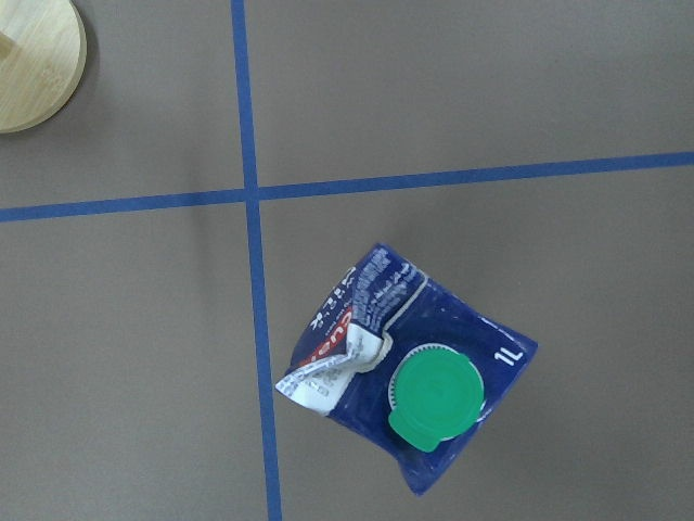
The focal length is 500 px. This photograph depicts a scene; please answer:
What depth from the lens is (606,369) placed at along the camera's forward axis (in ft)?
1.210

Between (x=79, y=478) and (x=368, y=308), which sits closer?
(x=368, y=308)

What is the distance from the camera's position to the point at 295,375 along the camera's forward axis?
0.559 ft

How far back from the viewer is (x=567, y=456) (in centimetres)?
36.7

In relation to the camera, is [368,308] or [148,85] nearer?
[368,308]

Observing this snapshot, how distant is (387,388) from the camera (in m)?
0.183

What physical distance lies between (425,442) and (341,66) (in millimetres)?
297

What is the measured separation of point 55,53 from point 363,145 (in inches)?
9.39

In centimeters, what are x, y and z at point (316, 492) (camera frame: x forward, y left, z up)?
(37.1, 2.3, -16.8)

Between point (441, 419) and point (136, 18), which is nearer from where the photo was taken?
point (441, 419)

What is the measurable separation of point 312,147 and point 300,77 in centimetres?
5.4

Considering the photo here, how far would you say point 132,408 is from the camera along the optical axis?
375 mm

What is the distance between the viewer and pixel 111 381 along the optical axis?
376 mm

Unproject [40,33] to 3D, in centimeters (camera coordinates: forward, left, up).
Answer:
(37.3, 22.9, 17.1)

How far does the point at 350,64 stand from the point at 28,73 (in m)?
0.239

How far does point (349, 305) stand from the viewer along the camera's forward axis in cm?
21.6

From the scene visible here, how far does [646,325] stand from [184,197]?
1.165 ft

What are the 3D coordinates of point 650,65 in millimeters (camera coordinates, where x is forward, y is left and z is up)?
(375, -226, 148)

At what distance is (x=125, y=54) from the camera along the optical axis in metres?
0.385

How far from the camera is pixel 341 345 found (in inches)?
7.34

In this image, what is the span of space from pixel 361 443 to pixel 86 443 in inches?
8.08
